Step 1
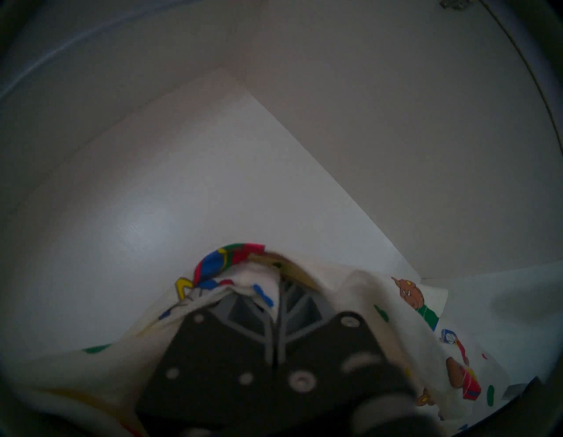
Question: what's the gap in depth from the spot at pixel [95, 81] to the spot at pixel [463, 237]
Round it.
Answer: 23 centimeters

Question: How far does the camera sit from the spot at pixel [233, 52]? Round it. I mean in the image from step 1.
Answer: 51 centimeters

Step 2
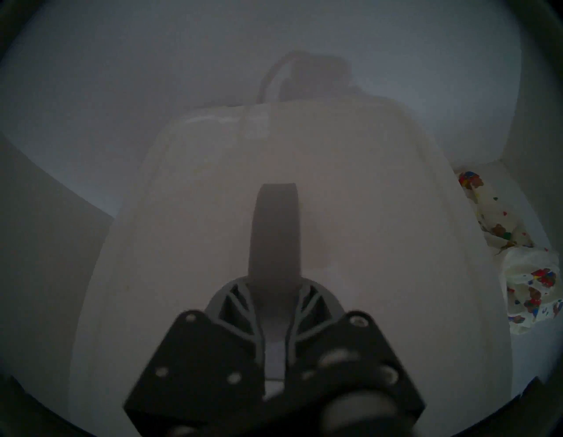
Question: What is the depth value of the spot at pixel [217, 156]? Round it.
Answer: 20 centimeters

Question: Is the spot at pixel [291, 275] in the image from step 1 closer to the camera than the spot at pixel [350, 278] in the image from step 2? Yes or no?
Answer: yes

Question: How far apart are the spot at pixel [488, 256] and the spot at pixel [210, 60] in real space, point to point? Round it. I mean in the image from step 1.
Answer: 90 centimeters

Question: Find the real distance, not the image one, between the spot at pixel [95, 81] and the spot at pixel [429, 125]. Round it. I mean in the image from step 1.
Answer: 60 centimeters

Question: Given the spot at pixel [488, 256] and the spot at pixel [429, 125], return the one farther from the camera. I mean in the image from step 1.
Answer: the spot at pixel [488, 256]

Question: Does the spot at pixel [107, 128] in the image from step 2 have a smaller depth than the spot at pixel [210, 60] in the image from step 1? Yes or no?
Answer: yes

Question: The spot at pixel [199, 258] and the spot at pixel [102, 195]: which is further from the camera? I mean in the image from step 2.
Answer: the spot at pixel [102, 195]

